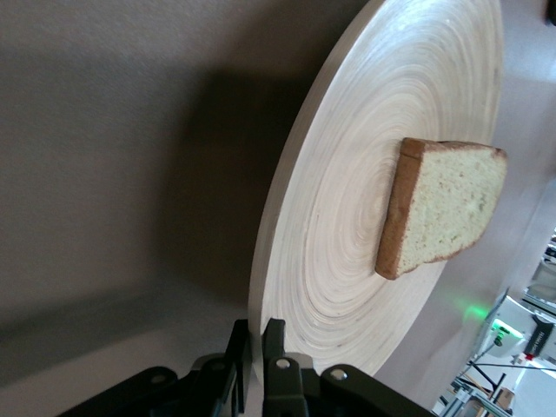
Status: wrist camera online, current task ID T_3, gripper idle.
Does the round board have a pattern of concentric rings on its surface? Yes, it does
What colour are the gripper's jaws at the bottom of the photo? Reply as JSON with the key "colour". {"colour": "black"}
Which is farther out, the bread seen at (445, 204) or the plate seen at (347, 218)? bread
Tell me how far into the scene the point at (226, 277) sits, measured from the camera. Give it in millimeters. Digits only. 197
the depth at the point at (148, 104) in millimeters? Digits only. 132
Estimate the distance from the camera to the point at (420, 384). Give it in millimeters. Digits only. 715
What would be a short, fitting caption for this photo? Slice of bread on a round wooden plate
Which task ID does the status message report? T_3
